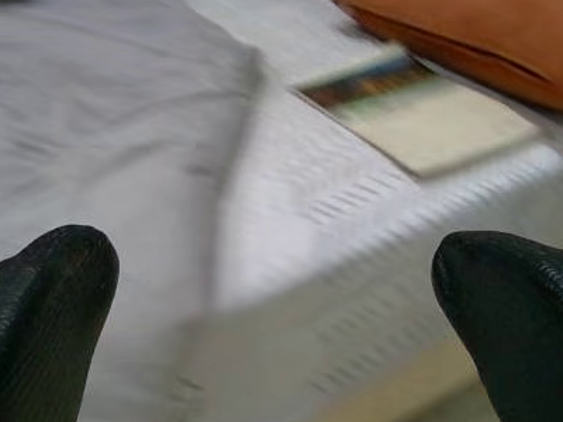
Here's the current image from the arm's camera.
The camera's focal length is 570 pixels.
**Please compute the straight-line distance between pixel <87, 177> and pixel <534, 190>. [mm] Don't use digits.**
Four hundred eighty-nine millimetres

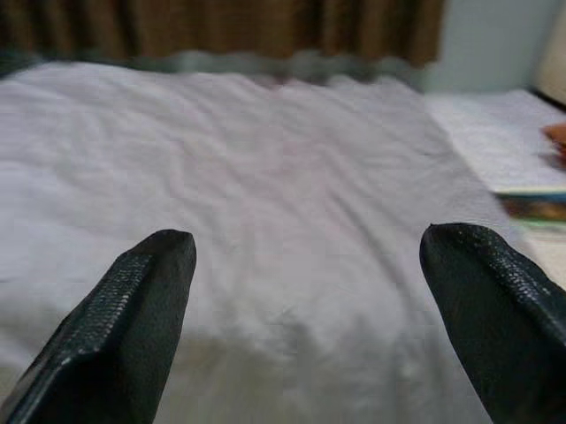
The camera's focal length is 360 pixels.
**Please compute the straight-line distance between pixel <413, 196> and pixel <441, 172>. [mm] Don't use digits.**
One hundred twenty-one millimetres

